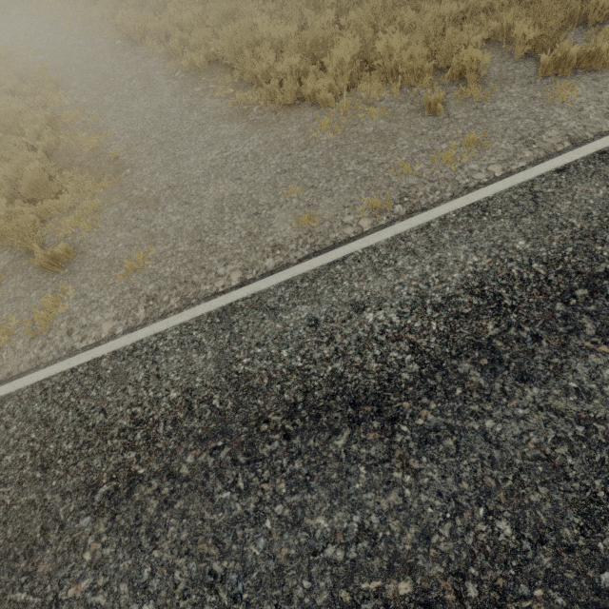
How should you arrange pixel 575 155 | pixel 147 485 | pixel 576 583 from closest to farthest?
pixel 576 583
pixel 147 485
pixel 575 155

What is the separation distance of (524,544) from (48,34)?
814 inches

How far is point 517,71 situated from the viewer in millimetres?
5227

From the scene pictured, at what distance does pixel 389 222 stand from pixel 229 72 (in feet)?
22.1

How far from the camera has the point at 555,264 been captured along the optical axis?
10.7 feet

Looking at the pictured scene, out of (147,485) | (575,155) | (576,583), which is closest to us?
(576,583)

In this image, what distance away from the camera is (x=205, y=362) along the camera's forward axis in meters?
3.58

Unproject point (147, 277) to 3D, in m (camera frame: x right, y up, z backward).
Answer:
(-2.44, 0.42, -4.71)

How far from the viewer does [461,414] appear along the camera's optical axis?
2.74 meters

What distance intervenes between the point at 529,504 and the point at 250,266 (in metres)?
3.83

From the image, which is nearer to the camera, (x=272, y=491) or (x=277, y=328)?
(x=272, y=491)

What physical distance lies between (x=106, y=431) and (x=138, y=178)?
5088mm

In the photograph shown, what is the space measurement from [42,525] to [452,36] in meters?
8.98

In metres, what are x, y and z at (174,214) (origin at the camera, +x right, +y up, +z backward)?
(-2.26, 1.56, -5.29)

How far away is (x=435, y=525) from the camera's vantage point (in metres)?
2.41

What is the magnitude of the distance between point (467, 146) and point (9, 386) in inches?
289

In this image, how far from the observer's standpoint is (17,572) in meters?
2.88

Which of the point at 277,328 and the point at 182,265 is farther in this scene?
the point at 182,265

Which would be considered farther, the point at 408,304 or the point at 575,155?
the point at 575,155

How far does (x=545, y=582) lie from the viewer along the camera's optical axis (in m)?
2.14

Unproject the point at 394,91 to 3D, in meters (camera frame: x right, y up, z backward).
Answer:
(1.62, 3.83, -5.48)

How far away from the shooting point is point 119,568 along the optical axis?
2715 mm

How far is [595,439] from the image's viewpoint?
2.46 meters
